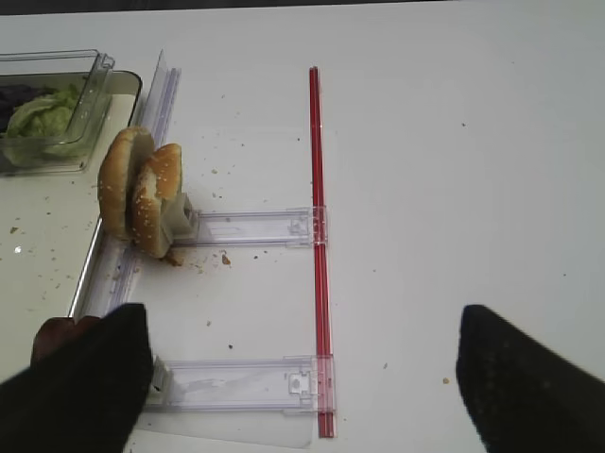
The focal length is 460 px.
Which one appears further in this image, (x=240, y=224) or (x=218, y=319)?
(x=240, y=224)

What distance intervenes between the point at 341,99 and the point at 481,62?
0.579 ft

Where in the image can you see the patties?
[58, 338]

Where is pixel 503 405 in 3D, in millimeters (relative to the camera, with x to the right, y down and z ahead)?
(41, 40, 96)

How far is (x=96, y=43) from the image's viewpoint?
0.586 m

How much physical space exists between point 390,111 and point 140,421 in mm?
372

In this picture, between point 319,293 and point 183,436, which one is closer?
point 183,436

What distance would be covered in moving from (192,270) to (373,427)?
0.186m

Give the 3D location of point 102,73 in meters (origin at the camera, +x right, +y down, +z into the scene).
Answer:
(-0.211, -0.145, 0.485)

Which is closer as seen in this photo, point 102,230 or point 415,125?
point 102,230

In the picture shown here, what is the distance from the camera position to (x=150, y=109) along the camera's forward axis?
508 mm

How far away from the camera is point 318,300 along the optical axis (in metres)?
0.367

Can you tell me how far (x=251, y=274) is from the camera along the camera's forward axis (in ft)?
1.256

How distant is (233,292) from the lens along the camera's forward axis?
1.224 feet

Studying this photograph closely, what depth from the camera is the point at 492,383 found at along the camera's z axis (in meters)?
0.100

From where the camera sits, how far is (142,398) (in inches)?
4.49

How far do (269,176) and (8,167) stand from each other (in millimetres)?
254

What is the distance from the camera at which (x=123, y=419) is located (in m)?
0.104
